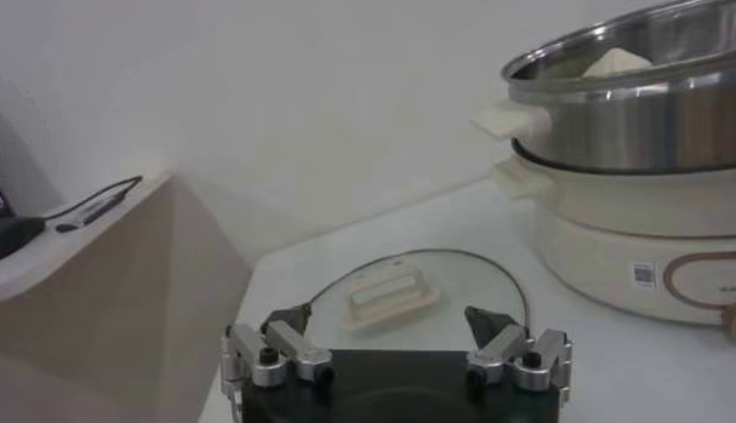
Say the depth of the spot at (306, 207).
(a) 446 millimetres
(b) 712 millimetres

b

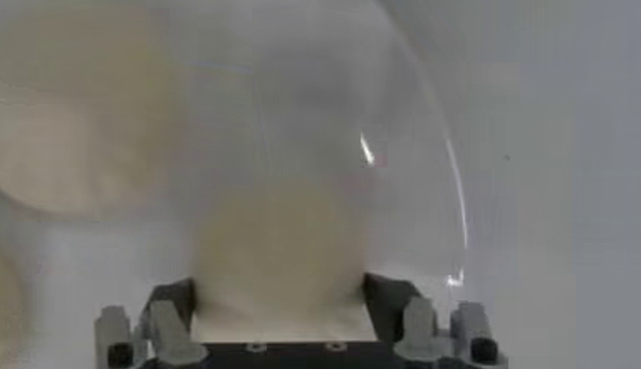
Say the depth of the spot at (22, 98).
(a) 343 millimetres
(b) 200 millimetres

b

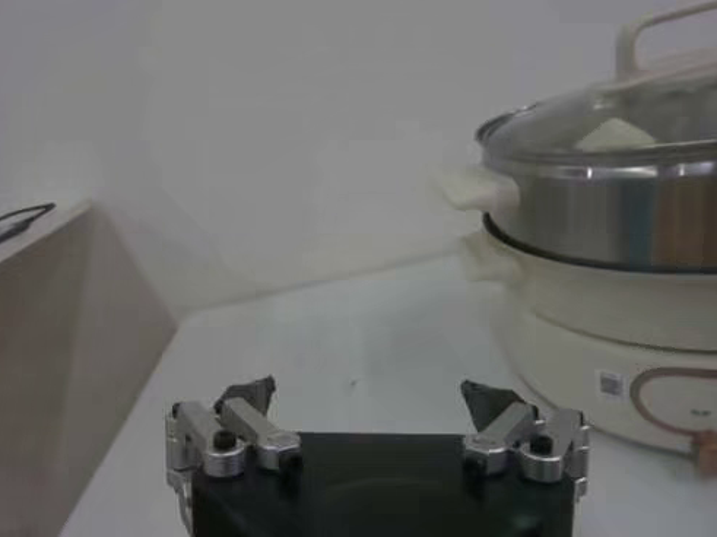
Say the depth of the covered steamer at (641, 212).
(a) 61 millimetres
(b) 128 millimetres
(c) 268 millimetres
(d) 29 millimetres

c

